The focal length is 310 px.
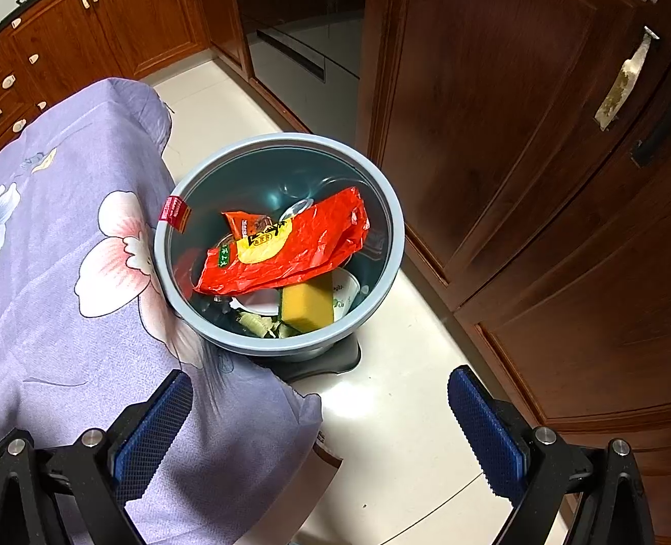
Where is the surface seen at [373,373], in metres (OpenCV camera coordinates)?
(0.082, 0.213, 0.639)

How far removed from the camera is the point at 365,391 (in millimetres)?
622

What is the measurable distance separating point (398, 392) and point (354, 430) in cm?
12.2

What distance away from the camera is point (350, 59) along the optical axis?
44.7 cm

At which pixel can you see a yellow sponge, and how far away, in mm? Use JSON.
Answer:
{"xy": [307, 305], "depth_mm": 294}

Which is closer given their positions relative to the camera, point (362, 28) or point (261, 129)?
point (362, 28)

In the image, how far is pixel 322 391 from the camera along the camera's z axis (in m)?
0.621

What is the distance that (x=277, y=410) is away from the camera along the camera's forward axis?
9.81 inches

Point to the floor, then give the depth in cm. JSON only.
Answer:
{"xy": [407, 430], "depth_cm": 58.9}

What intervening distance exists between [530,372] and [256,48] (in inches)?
41.20

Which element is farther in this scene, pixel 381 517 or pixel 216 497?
pixel 381 517

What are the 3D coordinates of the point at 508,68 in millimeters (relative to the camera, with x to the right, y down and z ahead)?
(178, -208, 233)

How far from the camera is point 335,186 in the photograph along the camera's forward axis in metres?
0.354

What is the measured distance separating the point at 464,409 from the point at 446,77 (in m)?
0.373

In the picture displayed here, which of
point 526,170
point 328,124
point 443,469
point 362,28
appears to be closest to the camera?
point 526,170

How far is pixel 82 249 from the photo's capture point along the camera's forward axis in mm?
198

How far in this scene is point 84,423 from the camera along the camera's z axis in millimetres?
142

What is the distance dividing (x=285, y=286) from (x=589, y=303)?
356 millimetres

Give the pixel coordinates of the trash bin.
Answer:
(325,274)

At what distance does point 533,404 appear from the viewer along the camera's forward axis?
469 millimetres

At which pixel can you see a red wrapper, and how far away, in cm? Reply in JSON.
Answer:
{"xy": [289, 251], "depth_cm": 31.5}
